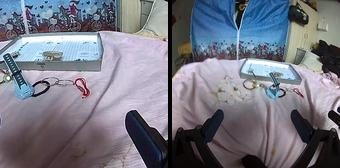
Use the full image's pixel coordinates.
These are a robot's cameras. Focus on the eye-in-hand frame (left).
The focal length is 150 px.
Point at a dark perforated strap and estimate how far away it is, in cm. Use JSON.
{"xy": [21, 88], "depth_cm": 31.6}
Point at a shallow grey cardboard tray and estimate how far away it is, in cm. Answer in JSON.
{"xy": [65, 66], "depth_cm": 40.2}
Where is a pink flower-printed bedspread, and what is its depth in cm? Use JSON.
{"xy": [150, 94], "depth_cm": 27.1}
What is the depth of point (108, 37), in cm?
59.5
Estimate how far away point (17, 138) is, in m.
0.214
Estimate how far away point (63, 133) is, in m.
0.223
